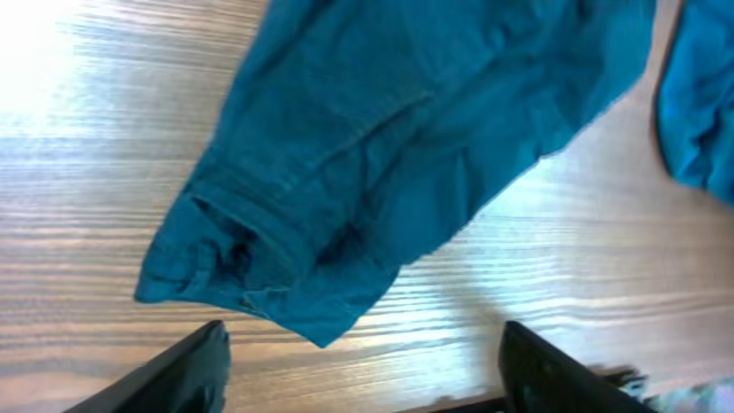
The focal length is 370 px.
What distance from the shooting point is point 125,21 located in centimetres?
23.7

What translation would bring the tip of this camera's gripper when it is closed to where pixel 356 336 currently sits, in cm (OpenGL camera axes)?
(-1.0, -8.9, -25.8)

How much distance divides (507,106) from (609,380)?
1.373 ft

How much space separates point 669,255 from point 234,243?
53.8 cm

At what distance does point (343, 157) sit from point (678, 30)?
0.393 metres

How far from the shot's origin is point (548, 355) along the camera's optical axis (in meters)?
0.073

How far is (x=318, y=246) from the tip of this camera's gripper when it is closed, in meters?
0.197

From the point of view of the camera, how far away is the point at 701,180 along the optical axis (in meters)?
0.442

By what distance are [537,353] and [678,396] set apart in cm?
72.8

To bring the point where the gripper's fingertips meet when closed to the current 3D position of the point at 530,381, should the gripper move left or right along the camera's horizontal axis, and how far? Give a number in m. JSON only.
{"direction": "right", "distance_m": 0.036}

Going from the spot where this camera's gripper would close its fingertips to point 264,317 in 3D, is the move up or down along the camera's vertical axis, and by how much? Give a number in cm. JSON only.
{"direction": "down", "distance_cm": 5.7}

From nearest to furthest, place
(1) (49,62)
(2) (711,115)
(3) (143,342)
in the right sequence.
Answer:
(1) (49,62) < (3) (143,342) < (2) (711,115)

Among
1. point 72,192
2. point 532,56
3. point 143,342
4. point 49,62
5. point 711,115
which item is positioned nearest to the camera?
point 49,62

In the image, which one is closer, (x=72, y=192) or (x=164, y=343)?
(x=72, y=192)

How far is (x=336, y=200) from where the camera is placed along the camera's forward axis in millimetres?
290

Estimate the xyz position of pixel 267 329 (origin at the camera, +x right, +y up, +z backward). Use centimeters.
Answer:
(-8.6, -10.6, -32.3)

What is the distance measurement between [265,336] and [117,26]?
0.255 m

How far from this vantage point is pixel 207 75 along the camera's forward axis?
0.259 metres

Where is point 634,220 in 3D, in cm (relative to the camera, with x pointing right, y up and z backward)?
(32.2, -1.6, -44.3)

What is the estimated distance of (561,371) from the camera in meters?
0.068

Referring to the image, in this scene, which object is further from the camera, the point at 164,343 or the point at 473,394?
the point at 473,394

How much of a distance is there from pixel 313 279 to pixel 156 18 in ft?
0.688

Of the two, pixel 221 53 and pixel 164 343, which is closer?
pixel 221 53

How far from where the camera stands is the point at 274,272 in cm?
27.6

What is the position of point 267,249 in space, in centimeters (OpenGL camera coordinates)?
(-7.2, -3.1, -27.0)

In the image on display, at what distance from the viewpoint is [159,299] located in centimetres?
27.1

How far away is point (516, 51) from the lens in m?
0.315
